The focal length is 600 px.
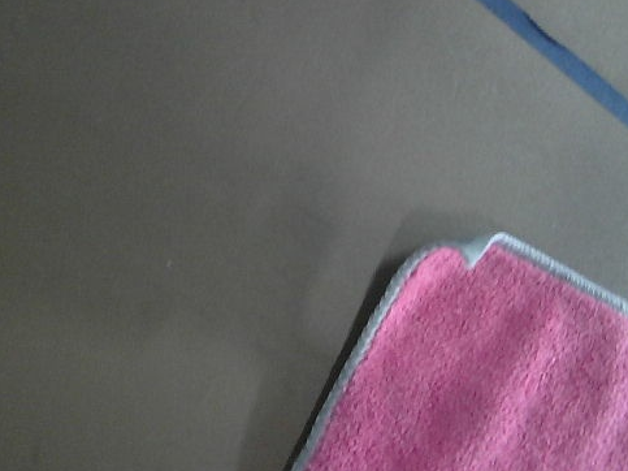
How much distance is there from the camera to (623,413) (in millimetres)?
254

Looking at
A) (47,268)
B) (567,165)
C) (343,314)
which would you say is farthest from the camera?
(567,165)

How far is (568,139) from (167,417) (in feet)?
0.640

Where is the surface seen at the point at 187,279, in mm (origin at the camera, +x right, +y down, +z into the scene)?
(-44, 15, 215)

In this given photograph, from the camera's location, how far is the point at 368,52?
23.3 cm

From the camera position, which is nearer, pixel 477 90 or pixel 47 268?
pixel 47 268

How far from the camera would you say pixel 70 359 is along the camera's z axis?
0.206 meters

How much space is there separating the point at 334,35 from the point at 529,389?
161 millimetres

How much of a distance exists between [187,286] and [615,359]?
18.1 centimetres

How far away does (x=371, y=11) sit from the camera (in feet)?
0.767

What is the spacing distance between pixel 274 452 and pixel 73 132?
0.132m

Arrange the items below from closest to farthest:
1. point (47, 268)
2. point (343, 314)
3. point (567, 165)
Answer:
point (47, 268) < point (343, 314) < point (567, 165)

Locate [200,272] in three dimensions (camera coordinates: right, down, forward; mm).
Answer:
(-40, 13, 216)

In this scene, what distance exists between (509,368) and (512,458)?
37 mm

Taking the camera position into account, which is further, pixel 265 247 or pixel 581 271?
pixel 581 271

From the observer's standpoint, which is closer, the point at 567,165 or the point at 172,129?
the point at 172,129

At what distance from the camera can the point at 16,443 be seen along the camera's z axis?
0.202 m

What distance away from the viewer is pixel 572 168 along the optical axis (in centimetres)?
25.4

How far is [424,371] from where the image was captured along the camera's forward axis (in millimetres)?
233

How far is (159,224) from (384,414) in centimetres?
10.8

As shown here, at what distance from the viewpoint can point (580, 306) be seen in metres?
0.251

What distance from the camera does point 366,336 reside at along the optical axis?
0.224 m

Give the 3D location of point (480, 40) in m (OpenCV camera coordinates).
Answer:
(0.069, -0.080, 0.245)
